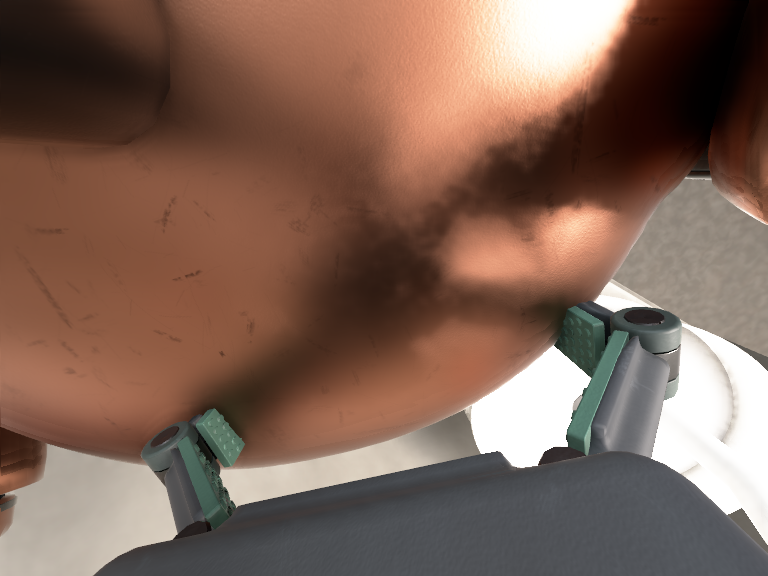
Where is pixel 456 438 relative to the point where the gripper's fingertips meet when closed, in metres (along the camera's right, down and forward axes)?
(0.294, 0.599, 0.950)

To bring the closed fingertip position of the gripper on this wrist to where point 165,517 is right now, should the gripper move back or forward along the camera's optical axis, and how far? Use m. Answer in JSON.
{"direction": "forward", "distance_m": 0.342}

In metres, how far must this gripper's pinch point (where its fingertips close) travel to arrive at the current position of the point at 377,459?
0.85

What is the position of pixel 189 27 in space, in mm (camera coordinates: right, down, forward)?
(-45, -60, 63)

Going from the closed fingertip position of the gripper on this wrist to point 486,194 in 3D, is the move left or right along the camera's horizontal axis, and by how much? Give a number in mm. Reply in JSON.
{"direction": "right", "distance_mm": 26}

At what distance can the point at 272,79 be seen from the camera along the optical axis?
0.07 metres

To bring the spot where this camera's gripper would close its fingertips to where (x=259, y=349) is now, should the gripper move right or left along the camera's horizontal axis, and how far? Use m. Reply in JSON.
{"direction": "left", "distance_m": 0.049}

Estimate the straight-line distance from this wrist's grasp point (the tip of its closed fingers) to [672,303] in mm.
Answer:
1979

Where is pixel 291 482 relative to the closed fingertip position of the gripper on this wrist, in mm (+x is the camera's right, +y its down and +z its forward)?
(-231, 460, 501)

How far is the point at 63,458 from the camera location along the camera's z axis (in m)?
0.51

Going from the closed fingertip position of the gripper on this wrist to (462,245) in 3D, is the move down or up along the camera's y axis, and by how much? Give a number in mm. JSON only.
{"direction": "up", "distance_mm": 31}

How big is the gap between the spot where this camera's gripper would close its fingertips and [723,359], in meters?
1.03

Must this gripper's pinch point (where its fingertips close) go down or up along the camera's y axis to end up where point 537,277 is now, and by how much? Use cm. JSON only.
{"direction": "up", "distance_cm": 2.1}

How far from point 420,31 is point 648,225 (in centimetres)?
179.1

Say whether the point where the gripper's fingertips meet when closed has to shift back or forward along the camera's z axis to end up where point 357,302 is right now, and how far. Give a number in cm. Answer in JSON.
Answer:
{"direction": "back", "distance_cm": 7.7}

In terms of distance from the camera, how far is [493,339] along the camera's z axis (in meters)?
0.10

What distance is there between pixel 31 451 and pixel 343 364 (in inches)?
9.09

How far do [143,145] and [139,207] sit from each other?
0.68 inches

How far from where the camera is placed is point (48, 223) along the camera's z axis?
81 mm

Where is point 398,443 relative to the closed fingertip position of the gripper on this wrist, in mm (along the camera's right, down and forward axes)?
(47, 521, 776)
